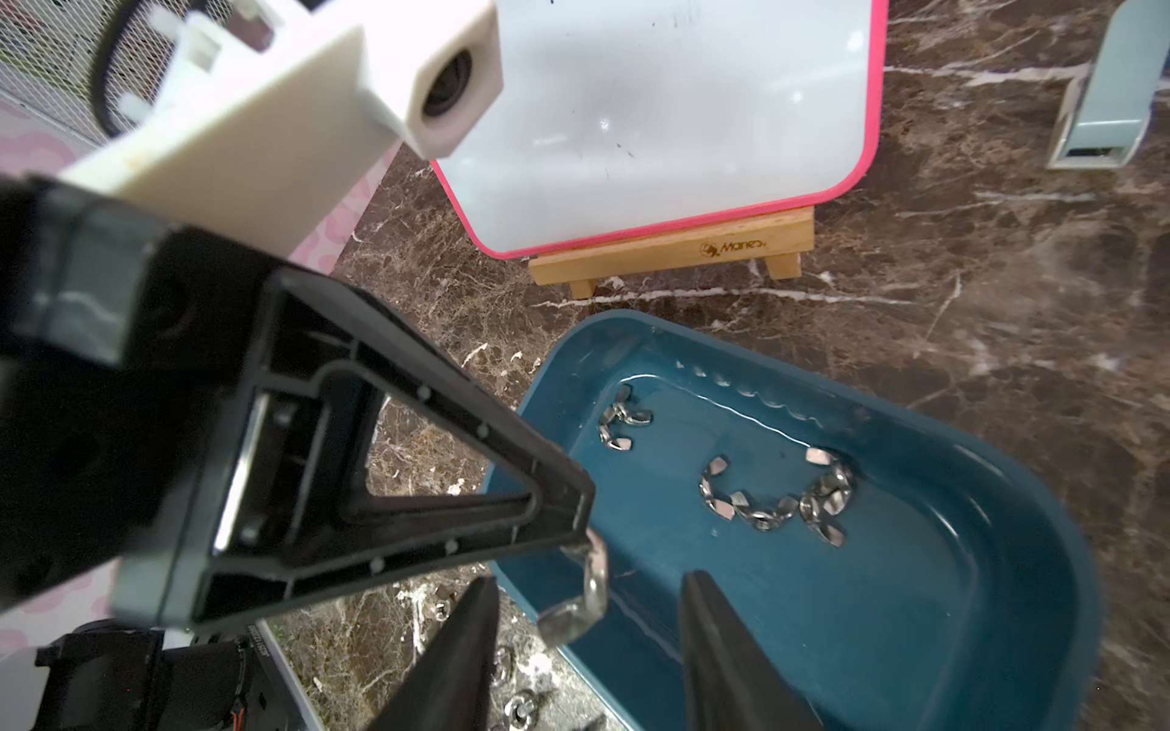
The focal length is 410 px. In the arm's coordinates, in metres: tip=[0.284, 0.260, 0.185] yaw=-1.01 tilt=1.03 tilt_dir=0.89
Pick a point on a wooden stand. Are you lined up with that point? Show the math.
Wooden stand: at (774, 237)
Spot straight below the gripper: (613, 600)
Offset right in the picture ≈ 0.064 m
Offset up in the picture ≈ 0.169 m
Picture right, in the arm's axes = (cos(yaw), sin(yaw)) = (cos(-1.01), sin(-1.01)) = (0.532, -0.847)
Picture up, in the arm's axes = (-sin(yaw), cos(yaw)) = (0.847, 0.532)
Move = offset right × picture right + offset up × picture up = 0.064 × (0.532, -0.847) + 0.169 × (0.847, 0.532) = (0.177, 0.036) m
New position = tip + move = (0.284, 0.260) + (0.177, 0.036) = (0.461, 0.296) m
Distance to move = √(0.177² + 0.036²) = 0.181 m
Lined up (within 0.02 m)? 0.181 ≥ 0.02, so no
